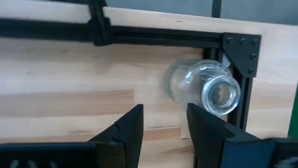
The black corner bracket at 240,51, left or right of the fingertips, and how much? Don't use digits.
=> right eleven centimetres
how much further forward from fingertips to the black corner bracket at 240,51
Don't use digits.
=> twelve centimetres
